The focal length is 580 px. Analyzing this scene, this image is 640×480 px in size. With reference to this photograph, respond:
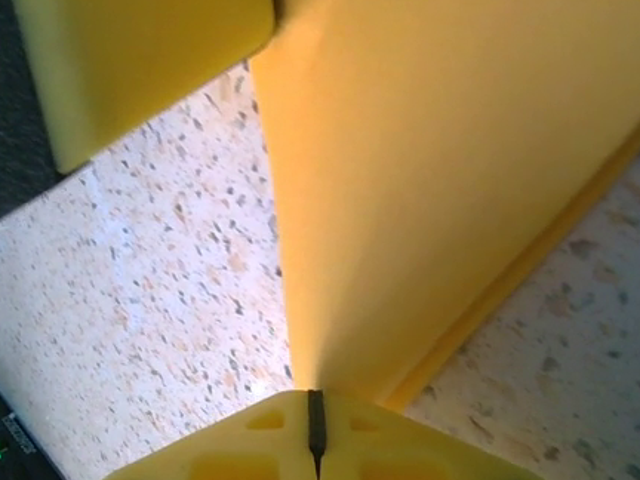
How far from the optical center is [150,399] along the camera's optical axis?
0.604 feet

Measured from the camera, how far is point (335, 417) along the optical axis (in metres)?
0.08

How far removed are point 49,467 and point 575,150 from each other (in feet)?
1.24

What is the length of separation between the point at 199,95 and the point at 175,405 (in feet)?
0.33

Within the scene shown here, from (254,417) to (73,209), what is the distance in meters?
0.12

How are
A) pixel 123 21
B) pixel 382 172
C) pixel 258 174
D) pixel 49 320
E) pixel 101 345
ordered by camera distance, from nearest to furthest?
pixel 123 21 < pixel 382 172 < pixel 258 174 < pixel 101 345 < pixel 49 320

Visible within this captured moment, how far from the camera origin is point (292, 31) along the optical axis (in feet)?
0.28

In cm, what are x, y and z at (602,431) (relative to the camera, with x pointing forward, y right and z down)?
(7.2, 3.4, 2.3)

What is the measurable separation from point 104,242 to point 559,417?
0.13 meters

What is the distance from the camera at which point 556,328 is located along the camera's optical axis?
0.233 feet

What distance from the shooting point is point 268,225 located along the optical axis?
10.6 cm

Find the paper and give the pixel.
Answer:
(501,40)

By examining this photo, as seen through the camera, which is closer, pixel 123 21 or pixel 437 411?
pixel 123 21

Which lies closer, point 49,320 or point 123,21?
point 123,21

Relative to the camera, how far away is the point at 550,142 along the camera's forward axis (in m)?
0.06

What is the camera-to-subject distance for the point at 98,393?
22.3 cm

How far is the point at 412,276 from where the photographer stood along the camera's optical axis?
8.4 cm

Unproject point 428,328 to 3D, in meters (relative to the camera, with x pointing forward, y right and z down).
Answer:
(0.085, 0.016, 0.013)
